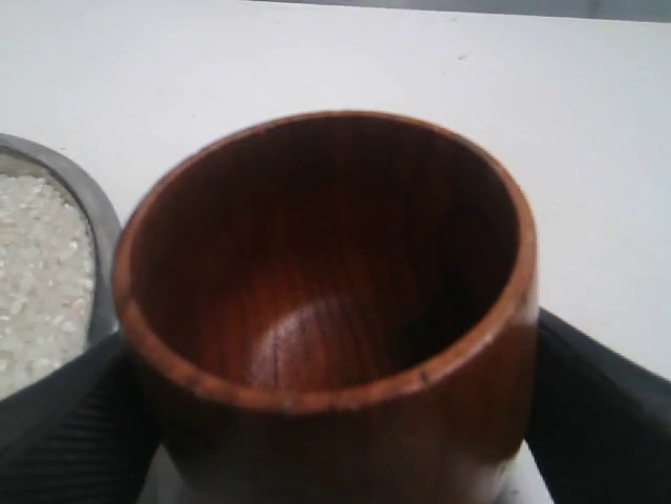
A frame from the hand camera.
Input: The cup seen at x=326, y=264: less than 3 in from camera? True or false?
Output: false
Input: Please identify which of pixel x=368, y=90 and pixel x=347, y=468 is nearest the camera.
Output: pixel x=347, y=468
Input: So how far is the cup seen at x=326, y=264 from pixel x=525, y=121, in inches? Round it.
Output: about 6 in
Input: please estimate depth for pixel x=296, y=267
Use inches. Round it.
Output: about 5 in
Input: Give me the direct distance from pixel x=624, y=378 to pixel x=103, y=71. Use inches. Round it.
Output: about 12 in
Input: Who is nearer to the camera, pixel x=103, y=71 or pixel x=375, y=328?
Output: pixel x=375, y=328
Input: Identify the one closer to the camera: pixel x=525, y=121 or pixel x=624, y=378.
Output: pixel x=624, y=378
